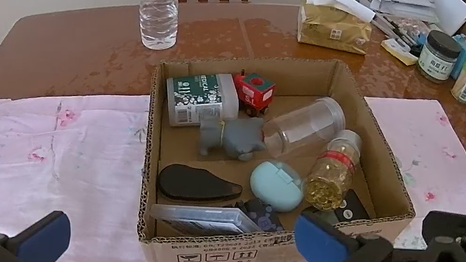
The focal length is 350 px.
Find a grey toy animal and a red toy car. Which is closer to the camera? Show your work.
Grey toy animal: pixel (239, 136), depth ≈ 36.2 cm
Red toy car: pixel (255, 92), depth ≈ 40.7 cm
Compare the depths: 36.2 < 40.7
Closer to the camera: grey toy animal
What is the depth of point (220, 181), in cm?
35.3
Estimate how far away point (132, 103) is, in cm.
47.1
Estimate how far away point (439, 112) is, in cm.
45.7
